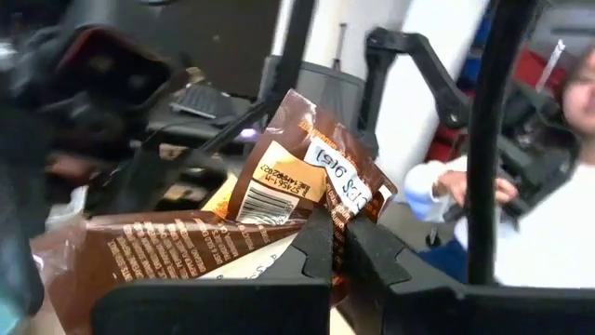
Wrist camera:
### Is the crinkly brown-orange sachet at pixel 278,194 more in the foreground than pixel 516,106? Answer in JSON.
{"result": true}

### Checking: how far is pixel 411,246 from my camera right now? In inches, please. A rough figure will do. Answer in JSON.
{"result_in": 95}

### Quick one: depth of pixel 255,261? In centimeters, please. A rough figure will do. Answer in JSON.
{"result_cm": 10}

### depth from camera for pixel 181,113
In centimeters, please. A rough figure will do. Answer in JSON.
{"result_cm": 86}

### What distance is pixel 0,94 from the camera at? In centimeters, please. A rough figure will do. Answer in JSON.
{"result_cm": 13}

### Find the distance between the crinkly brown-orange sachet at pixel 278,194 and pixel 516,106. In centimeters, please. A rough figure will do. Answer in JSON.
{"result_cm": 63}

